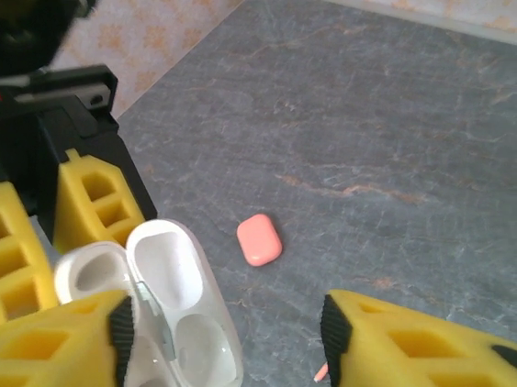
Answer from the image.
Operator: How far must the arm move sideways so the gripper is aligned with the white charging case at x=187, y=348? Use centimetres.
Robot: It's 1.3 cm left.
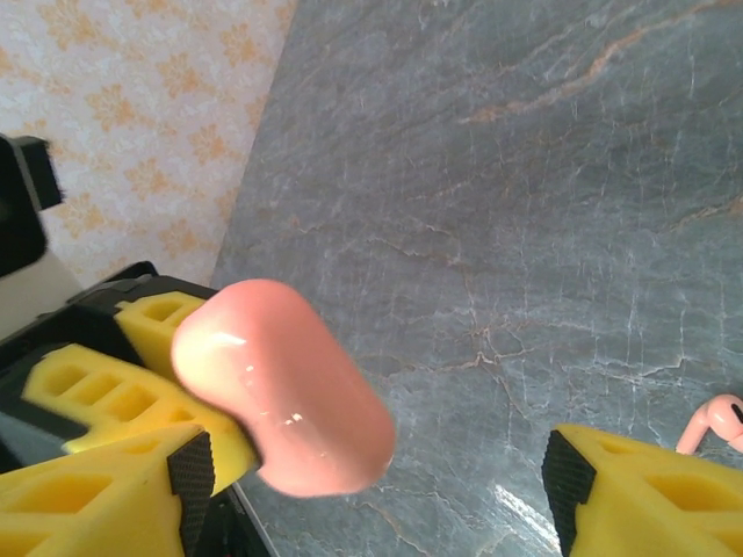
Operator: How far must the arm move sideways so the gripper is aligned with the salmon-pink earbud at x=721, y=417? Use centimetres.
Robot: It's 13.2 cm right.
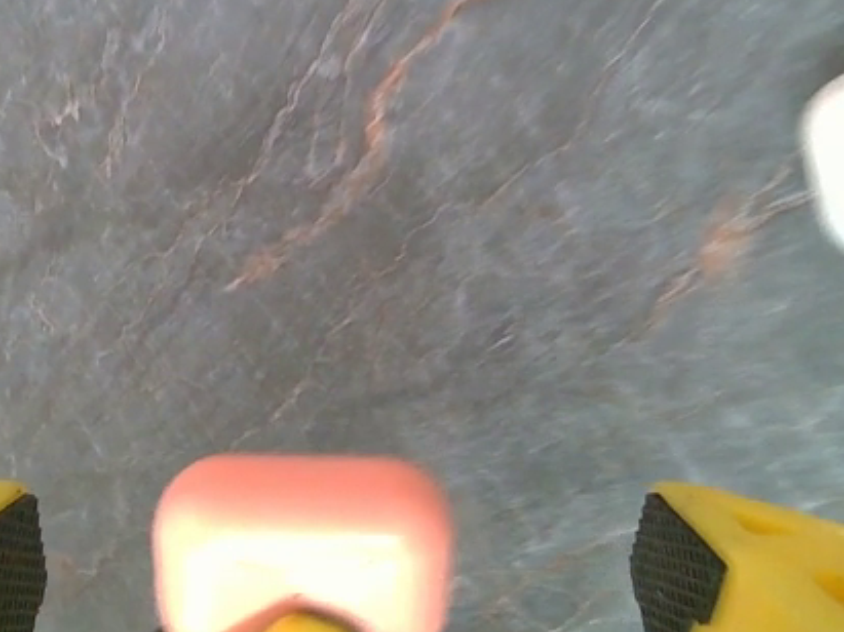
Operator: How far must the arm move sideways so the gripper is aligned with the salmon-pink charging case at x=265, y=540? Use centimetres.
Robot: It's 1.4 cm left.
